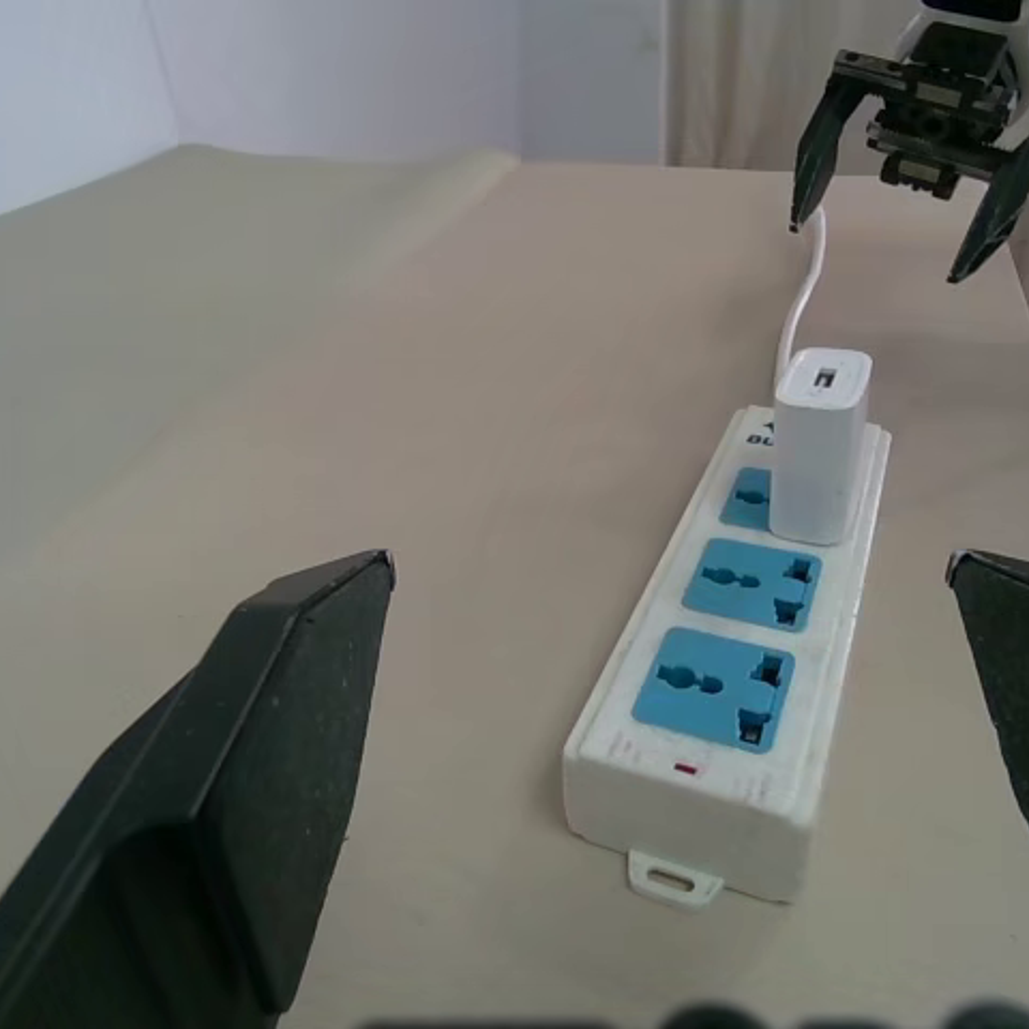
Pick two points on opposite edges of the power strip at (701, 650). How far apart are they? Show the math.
True size ≈ 5.7 cm
Edges: (623, 634), (841, 679)
Size in pixels = √((841 - 623)² + (679 - 634)²) = 223 px
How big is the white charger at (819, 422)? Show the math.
True size ≈ 5.9 cm
Edges: (805, 541), (828, 350)
Size in pixels = √((828 - 805)² + (541 - 350)²) = 192 px
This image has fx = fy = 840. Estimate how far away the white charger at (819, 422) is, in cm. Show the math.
Distance from the camera = focal length · true size / size in pixels = 840 · 5.9 / 192 = 25.8 cm
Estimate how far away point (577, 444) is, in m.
0.362
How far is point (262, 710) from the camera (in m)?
0.067
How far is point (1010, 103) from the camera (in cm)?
34.4
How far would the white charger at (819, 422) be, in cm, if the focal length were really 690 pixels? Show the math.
Distance from the camera = focal length · true size / size in pixels = 690 · 5.9 / 192 = 21.2 cm
